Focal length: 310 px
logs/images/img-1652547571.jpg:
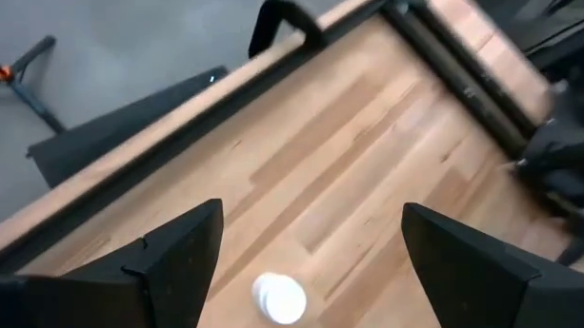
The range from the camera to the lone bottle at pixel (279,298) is 26.6 cm.
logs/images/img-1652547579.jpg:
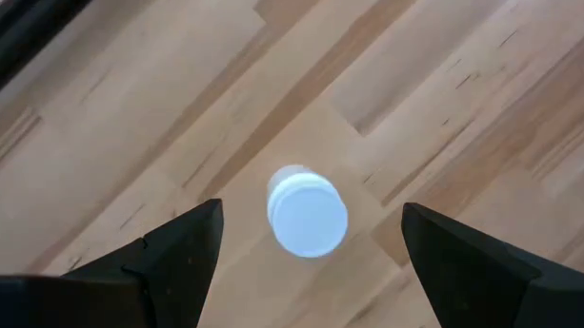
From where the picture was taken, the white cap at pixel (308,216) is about 14.4 cm away.
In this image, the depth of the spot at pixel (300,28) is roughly 20.7 cm.
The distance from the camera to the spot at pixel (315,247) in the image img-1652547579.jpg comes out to 14.5 cm.
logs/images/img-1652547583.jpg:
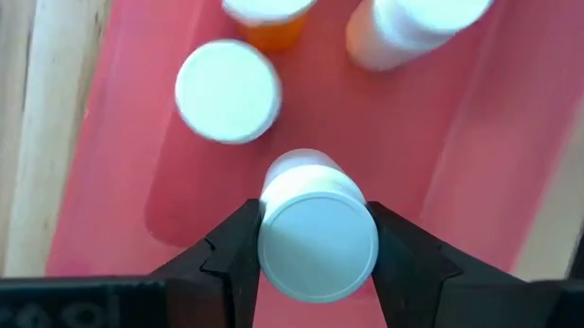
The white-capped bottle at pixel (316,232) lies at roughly 9.0 cm from the camera.
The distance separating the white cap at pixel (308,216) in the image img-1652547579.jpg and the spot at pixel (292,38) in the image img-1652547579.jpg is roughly 12.6 cm.
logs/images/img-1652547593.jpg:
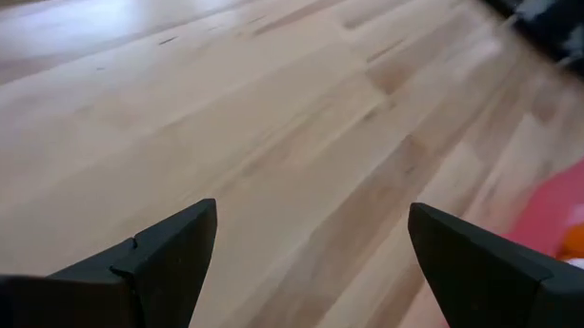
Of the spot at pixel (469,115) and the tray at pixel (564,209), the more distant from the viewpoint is the spot at pixel (469,115).
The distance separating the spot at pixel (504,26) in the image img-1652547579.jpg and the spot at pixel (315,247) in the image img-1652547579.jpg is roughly 21.2 cm.
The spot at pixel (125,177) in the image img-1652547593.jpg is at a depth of 21.2 cm.
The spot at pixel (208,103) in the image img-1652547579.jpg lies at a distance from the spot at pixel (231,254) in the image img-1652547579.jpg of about 10.5 cm.
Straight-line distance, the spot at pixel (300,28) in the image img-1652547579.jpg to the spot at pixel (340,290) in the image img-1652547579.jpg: 18.7 cm.
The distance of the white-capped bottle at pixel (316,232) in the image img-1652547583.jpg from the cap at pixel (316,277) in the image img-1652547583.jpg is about 1.4 cm.
